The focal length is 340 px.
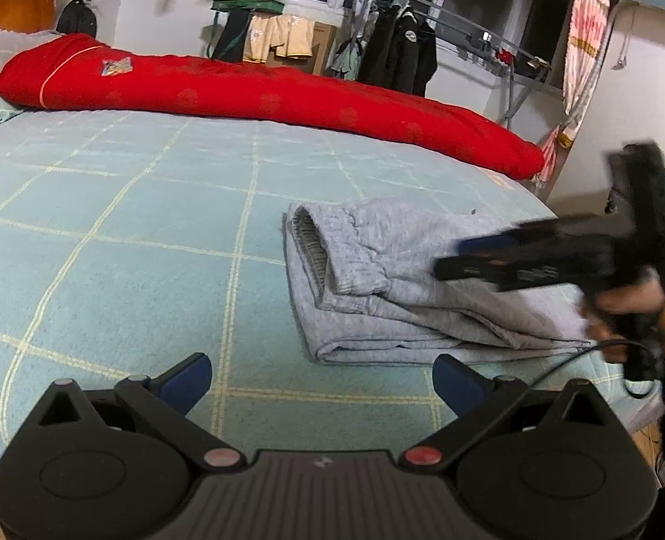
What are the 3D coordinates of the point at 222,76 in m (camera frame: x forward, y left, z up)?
(0.726, 0.271, 0.486)

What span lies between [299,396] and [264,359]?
0.037 metres

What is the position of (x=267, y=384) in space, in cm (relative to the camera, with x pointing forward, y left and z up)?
(21.5, 4.3, -7.6)

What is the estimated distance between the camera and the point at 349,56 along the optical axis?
184.1 cm

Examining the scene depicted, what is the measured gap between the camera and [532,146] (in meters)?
1.039

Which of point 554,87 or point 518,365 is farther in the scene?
point 554,87

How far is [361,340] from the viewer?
24.3 cm

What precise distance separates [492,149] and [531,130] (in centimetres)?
160.7

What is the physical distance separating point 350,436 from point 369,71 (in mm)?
1873

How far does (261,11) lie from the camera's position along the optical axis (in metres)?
1.440

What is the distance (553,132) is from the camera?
1.813 metres

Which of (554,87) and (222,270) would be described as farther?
(554,87)

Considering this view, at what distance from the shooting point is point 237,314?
0.843ft

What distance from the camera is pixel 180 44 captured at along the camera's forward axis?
1.883 m

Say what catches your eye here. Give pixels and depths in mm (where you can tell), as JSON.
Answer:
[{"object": "large bed", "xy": [143, 223], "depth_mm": 316}, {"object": "long red quilt", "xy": [258, 99], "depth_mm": 731}, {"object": "patterned curtain", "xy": [579, 49]}]

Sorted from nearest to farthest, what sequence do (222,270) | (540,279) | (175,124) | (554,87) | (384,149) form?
(540,279), (222,270), (175,124), (384,149), (554,87)

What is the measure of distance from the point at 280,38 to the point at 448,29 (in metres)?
1.484

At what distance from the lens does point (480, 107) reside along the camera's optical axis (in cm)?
260.8
